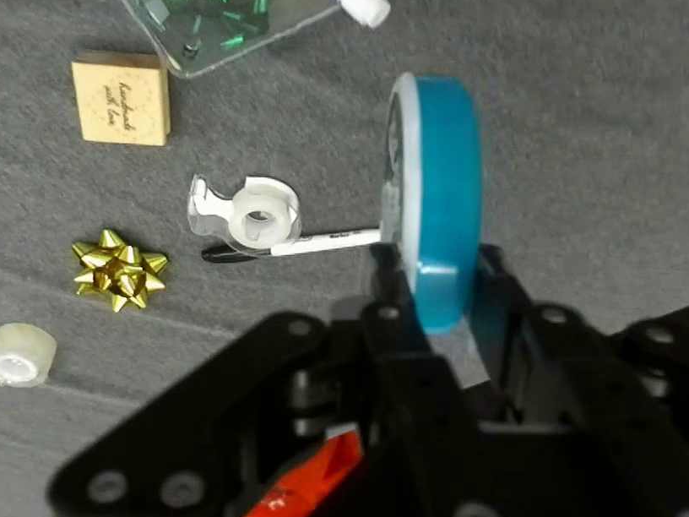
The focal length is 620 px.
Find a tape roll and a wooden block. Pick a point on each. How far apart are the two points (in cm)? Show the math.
Tape roll: pixel (18, 352), depth ~ 51.3 cm
Wooden block: pixel (123, 102), depth ~ 36.8 cm
Gap in the image plane ~ 22.5 cm
Depth gap = 51.3 - 36.8 = 14.5 cm
Straight-line distance = sqrt(gap in the image plane**2 + depth gap**2) = sqrt(22.5**2 + 14.5**2) = 26.8 cm
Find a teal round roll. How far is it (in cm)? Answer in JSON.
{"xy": [452, 168], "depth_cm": 15.7}
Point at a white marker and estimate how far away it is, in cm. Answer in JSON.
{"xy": [328, 242], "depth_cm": 46.4}
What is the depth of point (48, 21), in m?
0.361
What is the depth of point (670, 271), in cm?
50.7
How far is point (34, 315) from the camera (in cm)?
51.7
